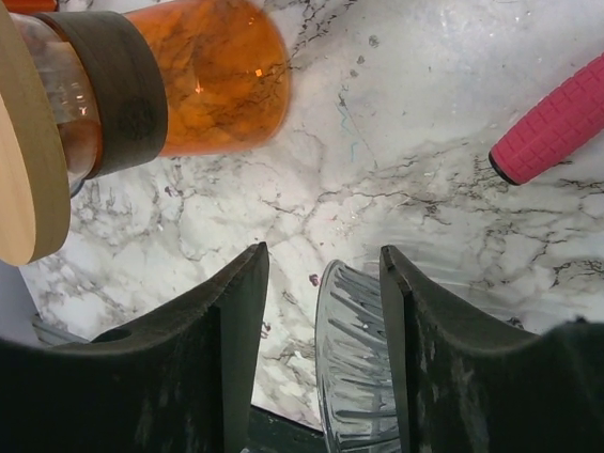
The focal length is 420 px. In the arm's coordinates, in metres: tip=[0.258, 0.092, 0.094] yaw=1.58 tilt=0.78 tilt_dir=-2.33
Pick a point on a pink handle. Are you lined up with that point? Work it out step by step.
Pink handle: pixel (603, 89)
Spot straight below the gripper: (421, 190)
Error right in the picture ≈ 0.072 m
Error up in the picture ≈ 0.054 m
Picture right, in the arm's axes = (cos(yaw), sin(yaw)) = (cos(1.58), sin(1.58)) = (-0.009, 1.000)
Picture up, in the arm's axes = (-sin(yaw), cos(yaw)) = (-1.000, -0.009)
Move = error right · picture right + error up · picture up = 0.072 · (-0.009, 1.000) + 0.054 · (-1.000, -0.009) = (-0.055, 0.072) m
New position = tip + move = (0.258, 0.092) + (-0.055, 0.072) = (0.203, 0.164) m
Length of the move = √((-0.055)² + 0.072²) = 0.091 m
Lined up (within 0.02 m)? 0.091 ≥ 0.02, so no
